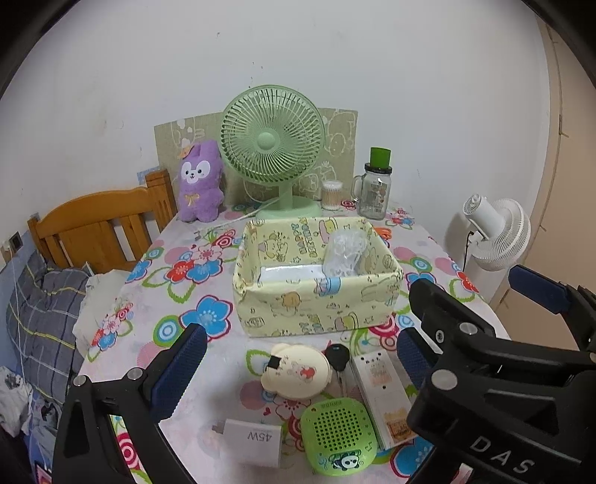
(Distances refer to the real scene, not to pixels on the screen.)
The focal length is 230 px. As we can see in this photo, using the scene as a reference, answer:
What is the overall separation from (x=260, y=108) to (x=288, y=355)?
0.412 meters

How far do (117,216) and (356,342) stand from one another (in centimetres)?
81.4

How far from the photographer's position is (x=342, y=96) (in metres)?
0.509

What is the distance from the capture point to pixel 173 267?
16.30 inches

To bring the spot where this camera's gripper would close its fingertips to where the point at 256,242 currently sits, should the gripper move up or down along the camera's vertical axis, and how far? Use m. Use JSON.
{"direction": "up", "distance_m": 0.064}

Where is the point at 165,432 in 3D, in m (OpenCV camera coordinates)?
(-0.152, 0.194, 0.170)

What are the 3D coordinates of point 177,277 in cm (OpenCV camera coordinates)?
(-23.5, 3.2, 39.2)

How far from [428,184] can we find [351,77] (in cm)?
43.9

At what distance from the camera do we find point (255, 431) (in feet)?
0.556

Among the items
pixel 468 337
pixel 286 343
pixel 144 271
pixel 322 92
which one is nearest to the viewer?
pixel 468 337

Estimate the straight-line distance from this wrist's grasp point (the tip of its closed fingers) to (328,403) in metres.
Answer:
0.147

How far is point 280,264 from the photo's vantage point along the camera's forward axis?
39.5cm

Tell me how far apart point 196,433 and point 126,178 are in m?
0.756

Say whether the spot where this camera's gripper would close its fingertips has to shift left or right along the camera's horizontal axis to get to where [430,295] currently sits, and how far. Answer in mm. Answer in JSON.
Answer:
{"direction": "right", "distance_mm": 58}

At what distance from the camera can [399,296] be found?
1.153 ft

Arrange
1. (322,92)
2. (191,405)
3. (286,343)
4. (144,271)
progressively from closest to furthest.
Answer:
(191,405) < (286,343) < (144,271) < (322,92)

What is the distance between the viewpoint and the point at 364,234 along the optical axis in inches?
13.58

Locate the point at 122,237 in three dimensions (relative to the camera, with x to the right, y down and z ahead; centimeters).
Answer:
(-66.9, -8.6, 66.9)

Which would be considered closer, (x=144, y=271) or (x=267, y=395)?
(x=267, y=395)

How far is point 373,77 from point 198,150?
535 millimetres

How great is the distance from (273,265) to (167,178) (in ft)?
1.535

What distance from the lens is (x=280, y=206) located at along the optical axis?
0.570 metres

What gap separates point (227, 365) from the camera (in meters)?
0.257

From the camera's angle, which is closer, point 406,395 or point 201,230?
point 406,395

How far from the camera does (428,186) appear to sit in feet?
2.233

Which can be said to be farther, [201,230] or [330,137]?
[330,137]

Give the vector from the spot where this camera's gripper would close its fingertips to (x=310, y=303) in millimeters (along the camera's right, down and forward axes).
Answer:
(11, 12, 119)
